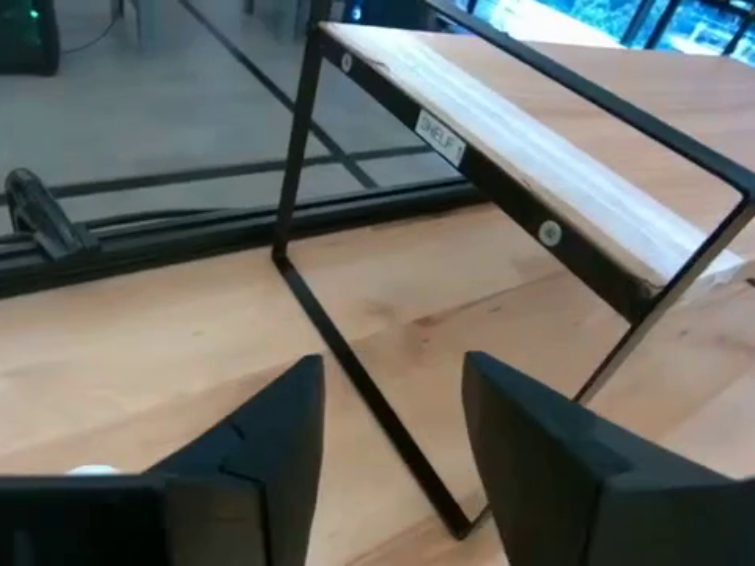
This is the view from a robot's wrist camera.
the black frame rail at (640, 304) side relative to gripper (left/right):
Right
the black frame rail at (640, 304) approach depth from the jaw tips:
0.03m
